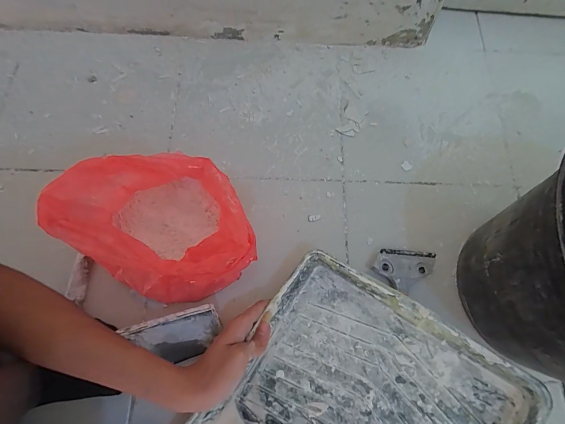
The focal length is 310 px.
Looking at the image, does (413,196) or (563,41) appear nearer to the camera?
(413,196)

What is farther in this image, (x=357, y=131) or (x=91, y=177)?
(x=357, y=131)

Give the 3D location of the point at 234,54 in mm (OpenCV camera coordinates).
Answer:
(-93, -305, 600)

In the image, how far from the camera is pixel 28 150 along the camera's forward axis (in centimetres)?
52.6

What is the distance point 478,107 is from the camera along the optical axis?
584mm

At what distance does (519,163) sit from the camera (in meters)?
0.55

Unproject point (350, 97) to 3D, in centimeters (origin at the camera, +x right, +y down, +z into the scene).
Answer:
(12.7, -21.4, 58.1)

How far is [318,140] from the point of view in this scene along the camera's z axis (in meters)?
0.55

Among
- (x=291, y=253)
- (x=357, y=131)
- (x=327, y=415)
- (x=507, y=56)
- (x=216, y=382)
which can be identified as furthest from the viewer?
(x=507, y=56)

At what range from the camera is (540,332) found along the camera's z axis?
0.32 meters

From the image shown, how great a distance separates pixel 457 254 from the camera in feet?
1.62

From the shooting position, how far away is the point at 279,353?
0.40 meters

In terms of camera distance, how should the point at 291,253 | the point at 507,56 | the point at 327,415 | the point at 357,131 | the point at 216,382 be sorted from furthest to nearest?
the point at 507,56 > the point at 357,131 > the point at 291,253 > the point at 327,415 > the point at 216,382

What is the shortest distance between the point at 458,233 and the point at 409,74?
321mm

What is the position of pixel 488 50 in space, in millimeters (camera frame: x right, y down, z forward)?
(424, -333, 637)

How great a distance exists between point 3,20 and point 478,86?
92.6cm

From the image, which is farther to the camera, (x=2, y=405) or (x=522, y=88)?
(x=522, y=88)

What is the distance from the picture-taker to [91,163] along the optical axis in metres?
0.38

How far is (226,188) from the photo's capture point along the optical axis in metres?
0.39

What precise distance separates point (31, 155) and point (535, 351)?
2.543 ft

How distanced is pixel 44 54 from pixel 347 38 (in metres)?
0.58

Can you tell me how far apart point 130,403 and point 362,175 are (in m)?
0.48

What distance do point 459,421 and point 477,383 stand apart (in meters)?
0.04
